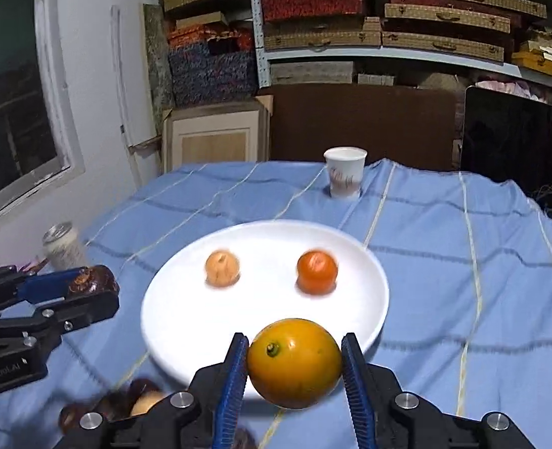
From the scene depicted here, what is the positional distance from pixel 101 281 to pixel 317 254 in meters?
0.22

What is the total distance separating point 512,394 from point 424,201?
0.39 metres

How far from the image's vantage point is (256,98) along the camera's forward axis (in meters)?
1.40

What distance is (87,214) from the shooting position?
1357 millimetres

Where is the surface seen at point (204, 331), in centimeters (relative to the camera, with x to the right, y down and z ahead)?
(-7.5, 10.8, 30.1)

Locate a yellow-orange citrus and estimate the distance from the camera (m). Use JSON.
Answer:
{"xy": [295, 362], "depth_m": 0.099}

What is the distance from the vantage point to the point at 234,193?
0.62 metres

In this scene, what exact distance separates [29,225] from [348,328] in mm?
1416

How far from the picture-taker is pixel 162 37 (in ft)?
4.88

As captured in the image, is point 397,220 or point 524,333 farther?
point 397,220

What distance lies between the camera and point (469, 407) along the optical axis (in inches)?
7.47

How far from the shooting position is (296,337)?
0.344ft

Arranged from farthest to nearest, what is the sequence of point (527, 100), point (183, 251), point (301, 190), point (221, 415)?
point (527, 100), point (301, 190), point (183, 251), point (221, 415)

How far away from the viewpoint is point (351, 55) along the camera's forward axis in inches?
46.87

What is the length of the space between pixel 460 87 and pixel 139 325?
1.42 m

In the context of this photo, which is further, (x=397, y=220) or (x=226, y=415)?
(x=397, y=220)

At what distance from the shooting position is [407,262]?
375mm

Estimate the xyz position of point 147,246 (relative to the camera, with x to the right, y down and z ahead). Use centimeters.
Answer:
(-20.8, 3.2, 47.5)
